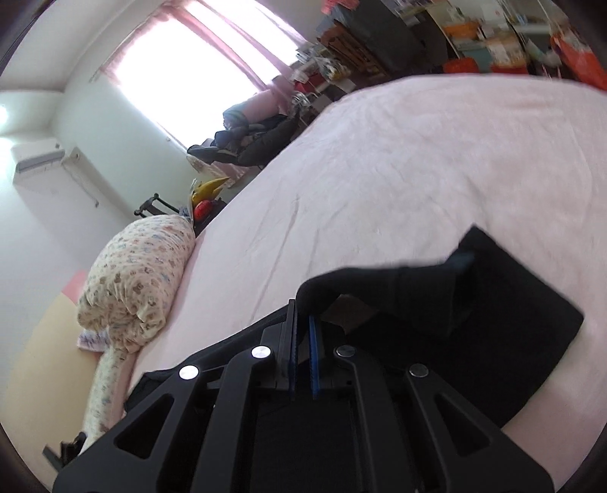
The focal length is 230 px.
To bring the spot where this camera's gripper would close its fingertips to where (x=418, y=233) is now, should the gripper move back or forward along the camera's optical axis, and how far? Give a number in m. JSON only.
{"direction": "forward", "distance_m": 0.110}

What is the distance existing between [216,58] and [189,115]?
0.649 meters

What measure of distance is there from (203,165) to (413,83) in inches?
83.16

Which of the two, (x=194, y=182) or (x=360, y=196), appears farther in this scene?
(x=194, y=182)

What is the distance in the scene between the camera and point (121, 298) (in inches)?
24.73

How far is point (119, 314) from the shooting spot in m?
0.690

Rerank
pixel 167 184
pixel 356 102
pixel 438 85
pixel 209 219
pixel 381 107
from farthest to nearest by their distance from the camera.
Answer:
pixel 167 184, pixel 209 219, pixel 356 102, pixel 381 107, pixel 438 85

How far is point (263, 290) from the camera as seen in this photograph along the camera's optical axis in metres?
0.403

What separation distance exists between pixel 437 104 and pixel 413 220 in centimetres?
33.7

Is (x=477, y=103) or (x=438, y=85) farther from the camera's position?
(x=438, y=85)

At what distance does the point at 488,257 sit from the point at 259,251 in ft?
1.481

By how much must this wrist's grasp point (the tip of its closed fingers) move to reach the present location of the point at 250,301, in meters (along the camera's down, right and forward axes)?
(0.063, -0.098, 0.284)

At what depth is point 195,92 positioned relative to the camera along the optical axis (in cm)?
174.9

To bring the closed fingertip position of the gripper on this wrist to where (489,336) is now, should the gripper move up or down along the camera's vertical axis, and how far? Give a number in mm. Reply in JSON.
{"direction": "down", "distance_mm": 28}

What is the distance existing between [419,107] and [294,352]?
0.560 meters

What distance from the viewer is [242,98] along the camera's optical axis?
1876 millimetres

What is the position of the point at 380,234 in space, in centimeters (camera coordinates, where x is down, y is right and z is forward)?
(-1.5, 9.6, 28.5)

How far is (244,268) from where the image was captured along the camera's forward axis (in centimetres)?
52.4

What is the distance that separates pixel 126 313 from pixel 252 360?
3.111ft

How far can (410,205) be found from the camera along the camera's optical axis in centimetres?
27.5

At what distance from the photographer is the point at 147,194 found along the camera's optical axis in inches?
83.25

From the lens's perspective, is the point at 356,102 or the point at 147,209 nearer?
the point at 356,102

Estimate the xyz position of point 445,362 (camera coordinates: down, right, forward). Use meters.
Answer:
(0.081, 0.100, 0.129)

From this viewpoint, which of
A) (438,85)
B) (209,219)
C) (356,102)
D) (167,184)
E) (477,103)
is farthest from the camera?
(167,184)

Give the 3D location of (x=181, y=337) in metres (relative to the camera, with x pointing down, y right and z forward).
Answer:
(0.243, -0.328, 0.534)

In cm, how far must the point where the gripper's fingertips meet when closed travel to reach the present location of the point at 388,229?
19.1

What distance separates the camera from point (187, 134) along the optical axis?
6.447 ft
